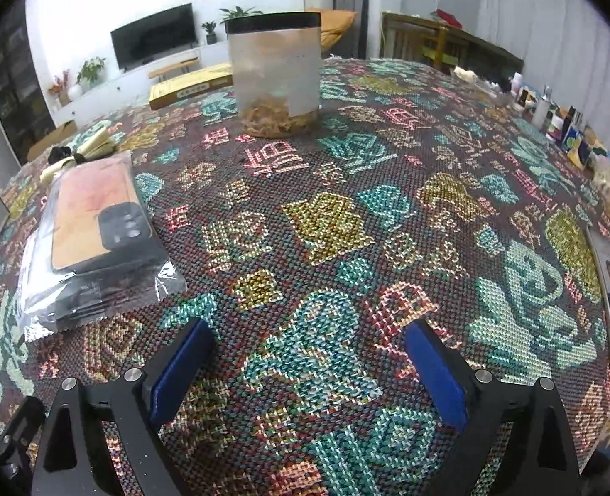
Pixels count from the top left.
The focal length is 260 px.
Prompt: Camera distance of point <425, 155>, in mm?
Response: 212 mm

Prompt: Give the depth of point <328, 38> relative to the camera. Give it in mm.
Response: 1511 mm

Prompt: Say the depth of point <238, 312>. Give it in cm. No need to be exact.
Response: 12 cm

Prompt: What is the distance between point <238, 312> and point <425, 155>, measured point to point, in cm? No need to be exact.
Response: 21 cm

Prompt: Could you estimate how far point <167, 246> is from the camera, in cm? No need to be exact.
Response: 15 cm

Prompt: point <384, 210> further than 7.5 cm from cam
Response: yes

